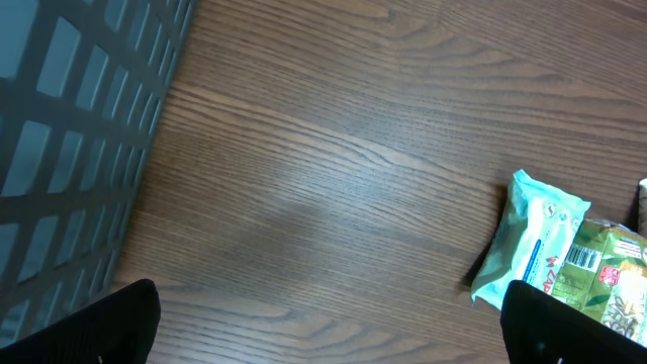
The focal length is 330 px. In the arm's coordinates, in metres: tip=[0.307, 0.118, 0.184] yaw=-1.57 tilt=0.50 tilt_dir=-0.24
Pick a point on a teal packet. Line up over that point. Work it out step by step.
Teal packet: pixel (544, 211)
Spot straight below the gripper: (294, 226)
Error right in the image ≈ 0.213 m
Error up in the image ≈ 0.016 m
Image right, in the arm's axes = (cos(yaw), sin(yaw)) = (cos(-1.57), sin(-1.57)) = (0.001, -1.000)
Image up, in the arm's axes = (-sin(yaw), cos(yaw)) = (1.000, 0.001)
Move = error right × image right + error up × image up = 0.213 × (0.001, -1.000) + 0.016 × (1.000, 0.001) = (0.016, -0.213) m
New position = tip + move = (0.307, 0.118) + (0.016, -0.213) = (0.323, -0.095) m
Length of the move = √(0.016² + (-0.213)²) = 0.214 m
Lined up to begin with (within 0.02 m)? 0.214 ≥ 0.02, so no
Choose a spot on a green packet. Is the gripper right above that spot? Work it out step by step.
Green packet: pixel (601, 283)
Spot straight below the gripper: (294, 226)
Error right in the image ≈ 0.273 m
Error up in the image ≈ -0.048 m
Image right, in the arm's axes = (cos(yaw), sin(yaw)) = (cos(-1.57), sin(-1.57)) = (0.001, -1.000)
Image up, in the arm's axes = (-sin(yaw), cos(yaw)) = (1.000, 0.001)
Move = error right × image right + error up × image up = 0.273 × (0.001, -1.000) + (-0.048) × (1.000, 0.001) = (-0.048, -0.273) m
New position = tip + move = (0.307, 0.118) + (-0.048, -0.273) = (0.259, -0.155) m
Length of the move = √((-0.048)² + (-0.273)²) = 0.277 m
Lined up (within 0.02 m)? 0.277 ≥ 0.02, so no
